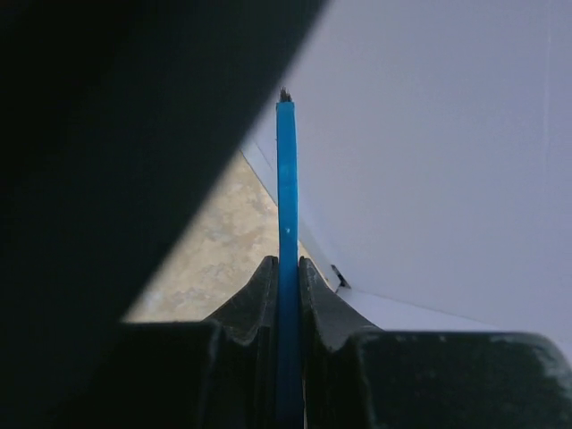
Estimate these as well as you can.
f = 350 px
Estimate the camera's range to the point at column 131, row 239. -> 10.3 inches
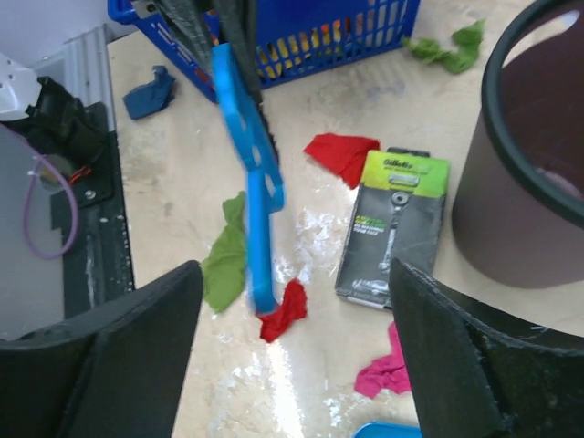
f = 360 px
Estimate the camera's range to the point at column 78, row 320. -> 3.3 inches
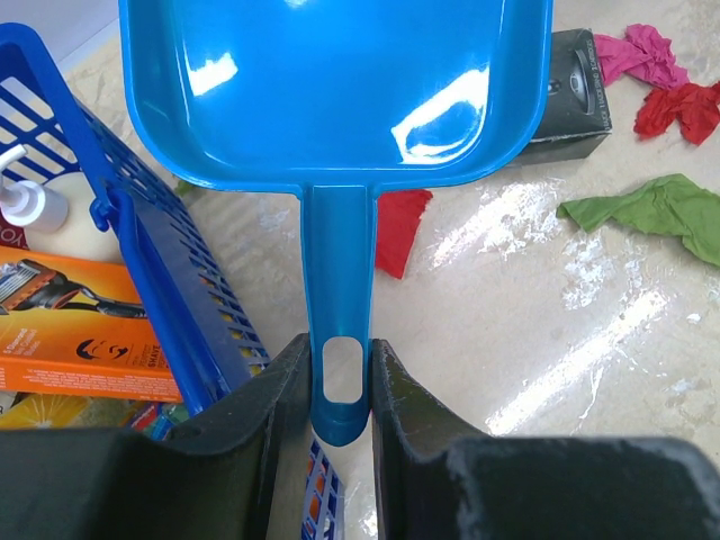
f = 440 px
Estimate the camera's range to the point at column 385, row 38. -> 5.2 inches
